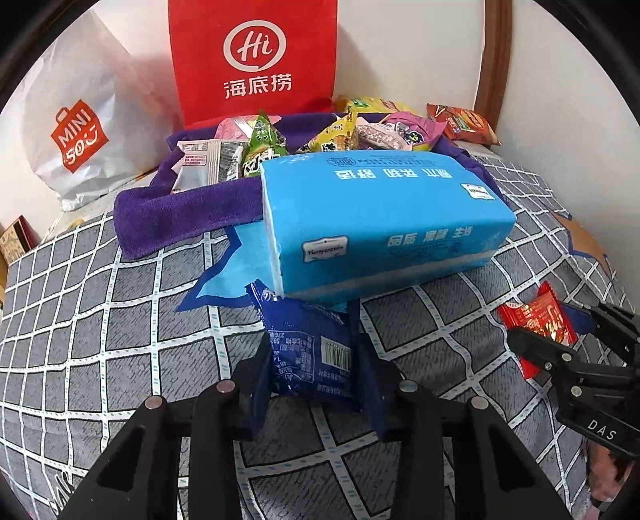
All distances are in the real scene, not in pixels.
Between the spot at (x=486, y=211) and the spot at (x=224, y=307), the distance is 17 cm.
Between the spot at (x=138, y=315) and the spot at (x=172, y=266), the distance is 5 cm.
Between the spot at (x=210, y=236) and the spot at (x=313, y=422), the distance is 15 cm.
